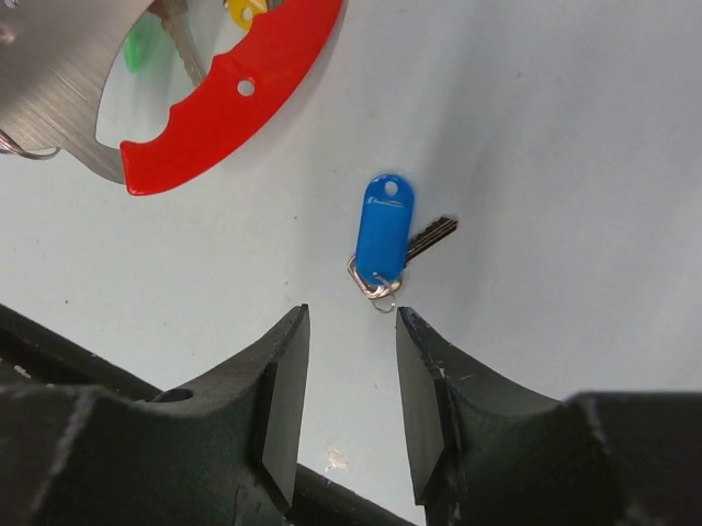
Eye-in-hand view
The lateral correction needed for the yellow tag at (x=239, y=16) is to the left.
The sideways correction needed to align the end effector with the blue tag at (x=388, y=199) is 1.5 centimeters right.
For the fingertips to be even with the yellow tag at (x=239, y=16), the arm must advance 11.8 centimeters.
